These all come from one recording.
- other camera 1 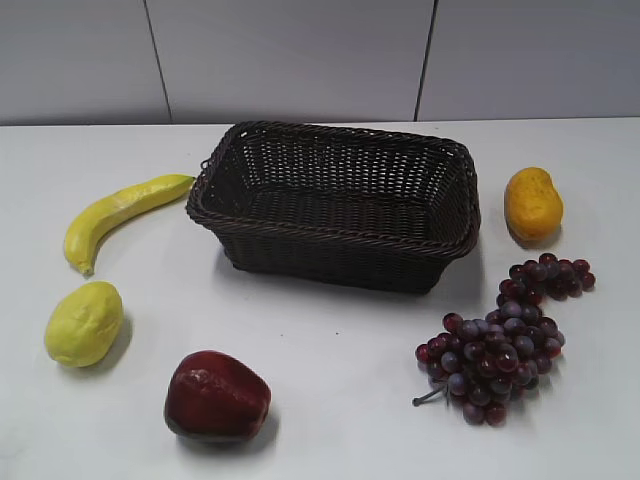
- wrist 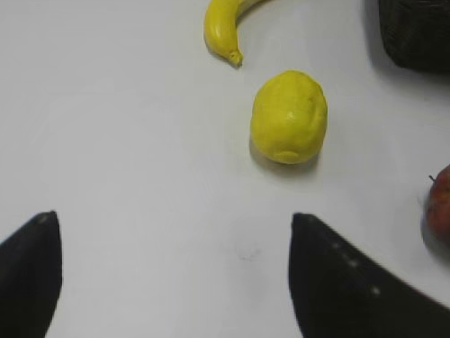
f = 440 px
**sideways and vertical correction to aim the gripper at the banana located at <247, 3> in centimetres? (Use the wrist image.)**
Right: 8.5 centimetres and up: 2.4 centimetres

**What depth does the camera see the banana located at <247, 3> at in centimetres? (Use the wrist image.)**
47.7 centimetres

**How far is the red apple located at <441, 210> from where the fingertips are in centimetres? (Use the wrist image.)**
25.8 centimetres

